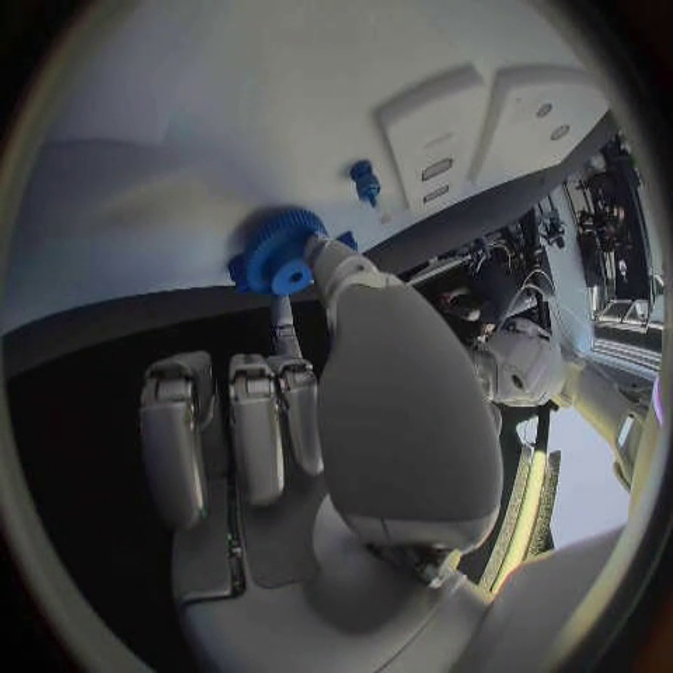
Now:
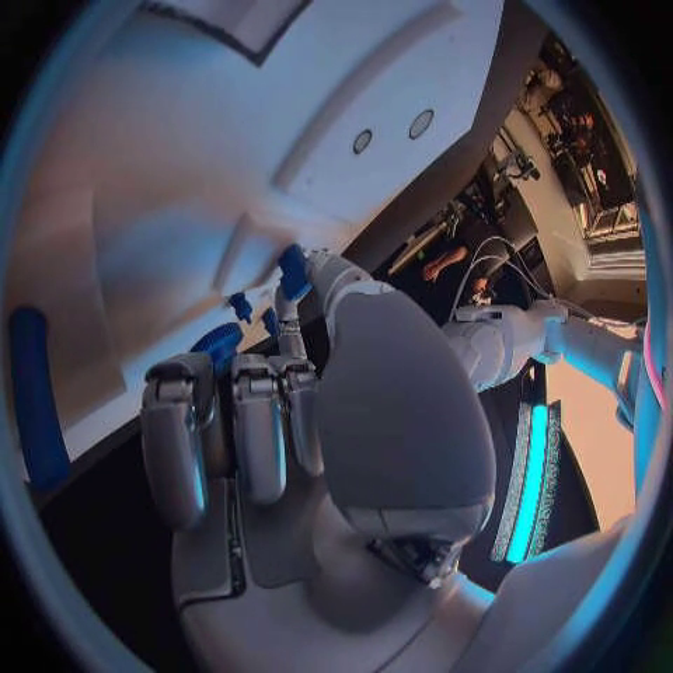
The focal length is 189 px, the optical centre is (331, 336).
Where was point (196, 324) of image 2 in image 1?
[309, 159]
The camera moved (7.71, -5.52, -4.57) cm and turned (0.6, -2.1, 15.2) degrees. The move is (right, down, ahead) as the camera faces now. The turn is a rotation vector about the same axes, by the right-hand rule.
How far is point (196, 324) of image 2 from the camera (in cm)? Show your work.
Same point in image 1: (309, 159)
Lens distortion: too large to triangulate
Depth ≈ 12.3 cm
